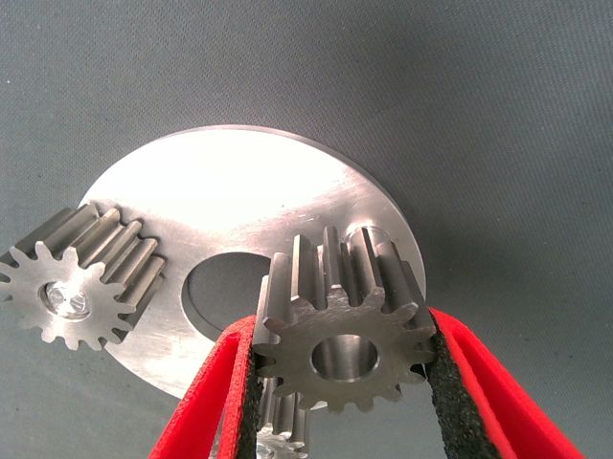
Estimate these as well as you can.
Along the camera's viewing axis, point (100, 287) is 106mm out.
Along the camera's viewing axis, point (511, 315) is 152mm out.
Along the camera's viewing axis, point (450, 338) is 78mm out.
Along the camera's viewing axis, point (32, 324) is 112mm out.
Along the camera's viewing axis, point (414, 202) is 128mm out.
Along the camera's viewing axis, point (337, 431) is 195mm out.
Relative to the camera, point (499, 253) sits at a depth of 137mm.
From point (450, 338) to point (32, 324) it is 121mm.
